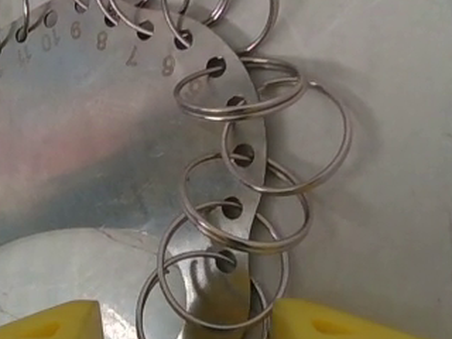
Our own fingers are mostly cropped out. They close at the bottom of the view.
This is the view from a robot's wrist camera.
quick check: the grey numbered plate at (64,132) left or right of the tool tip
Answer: left
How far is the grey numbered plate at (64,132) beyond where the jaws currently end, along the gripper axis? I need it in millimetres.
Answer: 45
